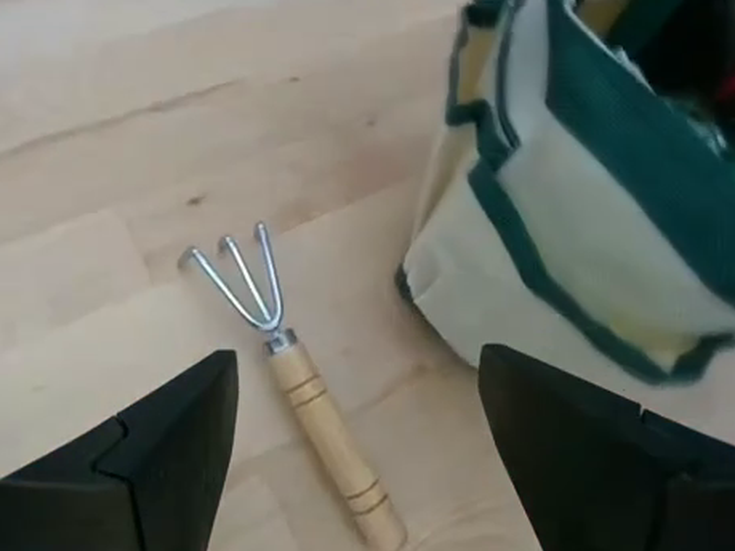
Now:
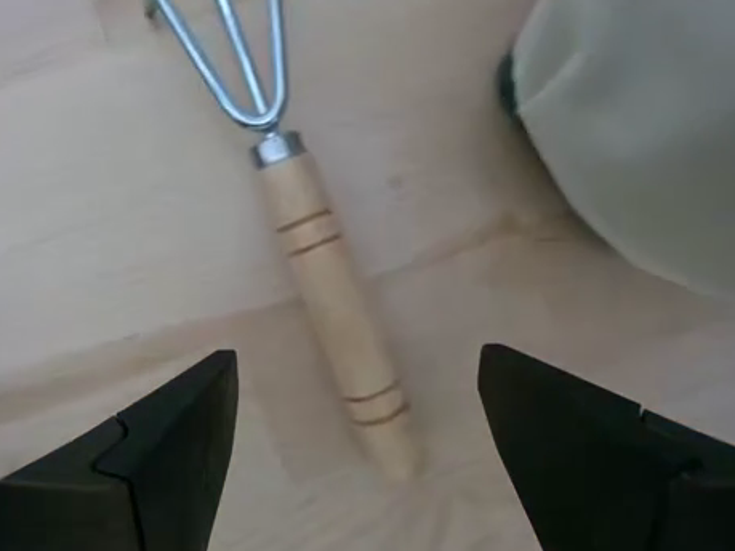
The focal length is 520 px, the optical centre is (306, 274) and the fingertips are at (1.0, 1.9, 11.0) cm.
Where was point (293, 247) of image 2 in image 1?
[299, 401]
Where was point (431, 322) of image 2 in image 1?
[389, 439]
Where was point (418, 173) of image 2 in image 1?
[359, 345]
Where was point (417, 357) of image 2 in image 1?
[386, 463]
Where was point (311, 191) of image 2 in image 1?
[306, 365]
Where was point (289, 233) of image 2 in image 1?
[294, 392]
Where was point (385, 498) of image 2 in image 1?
out of view
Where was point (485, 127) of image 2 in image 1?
[395, 311]
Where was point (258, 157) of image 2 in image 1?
[270, 348]
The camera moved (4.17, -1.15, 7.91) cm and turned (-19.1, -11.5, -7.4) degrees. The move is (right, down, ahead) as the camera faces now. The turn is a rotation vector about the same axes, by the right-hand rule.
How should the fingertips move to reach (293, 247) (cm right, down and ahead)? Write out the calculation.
In image 1: (299, 401)
Lens distortion: small
Corrected for the turn = (299, 401) rotated by (19.1, 11.5, 7.4) degrees = (399, 230)
Parallax in x = 399 - 293 = 106 px
Pixels from centre = 399 - 306 = 93 px
Depth = (focal length * move right - pixels from centre * move ahead) / parallax = (520 * 4.17 - 93 * 7.91) / 106 = (2168.4 - 735.63) / 106 = 1432.77 / 106 = 13.5 cm
Right of the camera = (x - centre x) * depth / focal length = (293 - 306) * 13.5 / 520 = -0.3 cm
Down from the camera = (y - centre y) * depth / focal length = (247 - 274) * 13.5 / 520 = -0.7 cm
Offset = (right, down, depth) - fingertips = (-0.3, -0.7, 13.5) - (1.0, 1.9, 11.0) = (-1.3, -2.6, 2.5) cm
Between the fingers? no
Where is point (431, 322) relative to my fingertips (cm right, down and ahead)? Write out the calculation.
In image 1: (389, 439)
Lens distortion: small
Corrected for the turn = (389, 439) rotated by (19.1, 11.5, 7.4) degrees = (483, 280)
Parallax in x = 483 - 431 = 52 px
Pixels from centre = 483 - 306 = 177 px
Depth = (focal length * move right - pixels from centre * move ahead) / parallax = (520 * 4.17 - 177 * 7.91) / 52 = (2168.4 - 1400.07) / 52 = 768.33 / 52 = 14.8 cm
Right of the camera = (x - centre x) * depth / focal length = (431 - 306) * 14.8 / 520 = 3.6 cm
Down from the camera = (y - centre y) * depth / focal length = (322 - 274) * 14.8 / 520 = 1.4 cm
Offset = (right, down, depth) - fingertips = (3.6, 1.4, 14.8) - (1.0, 1.9, 11.0) = (2.6, -0.5, 3.8) cm
Between the fingers? no
